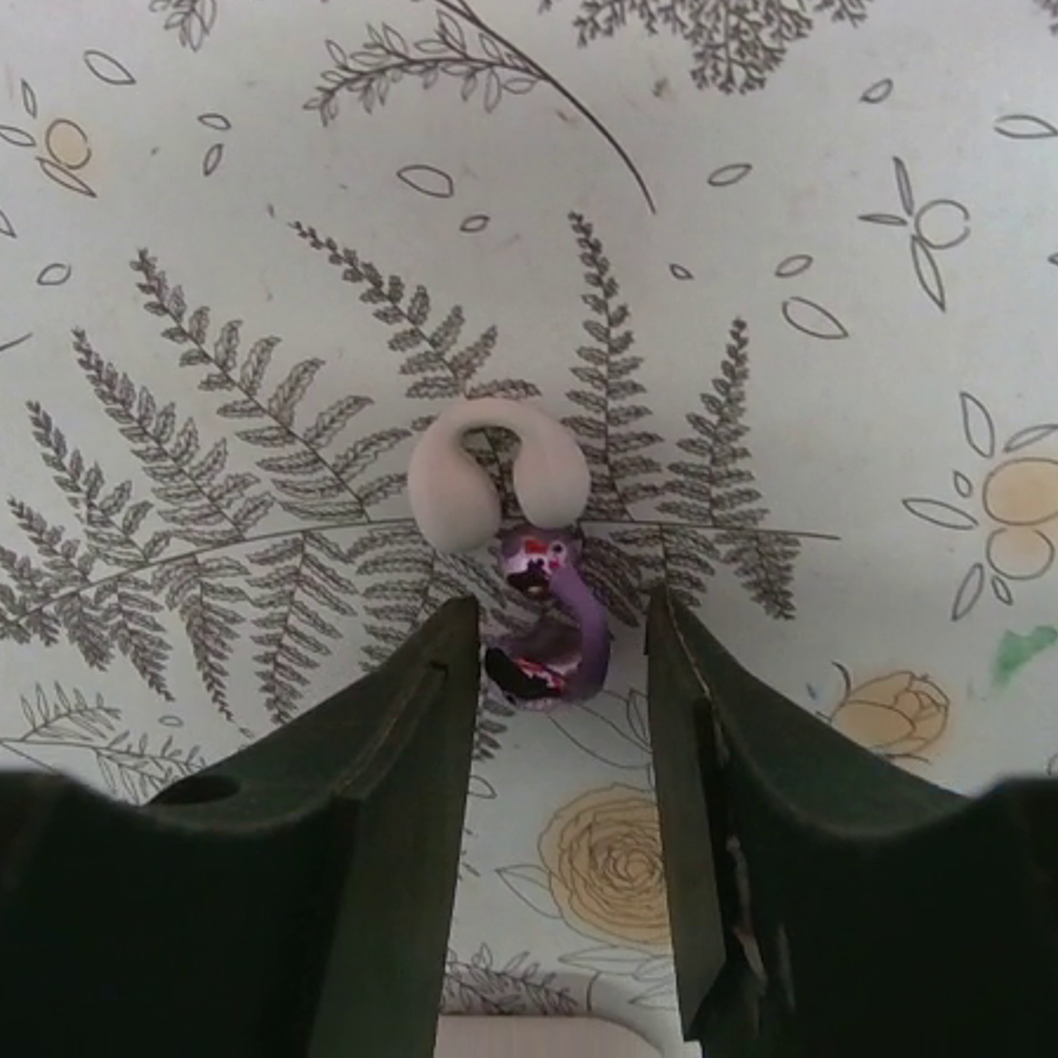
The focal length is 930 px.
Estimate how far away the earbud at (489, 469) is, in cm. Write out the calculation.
True span ≈ 2.7 cm
Opposite edges: (409, 489), (578, 448)
Span in pixels = √((578 − 409)² + (489 − 448)²) = 174 px
Depth = focal length × true span ÷ span in pixels = 930 × 2.7 ÷ 174 = 14.4 cm
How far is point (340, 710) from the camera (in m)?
0.097
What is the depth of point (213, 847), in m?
0.043
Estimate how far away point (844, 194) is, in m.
0.126
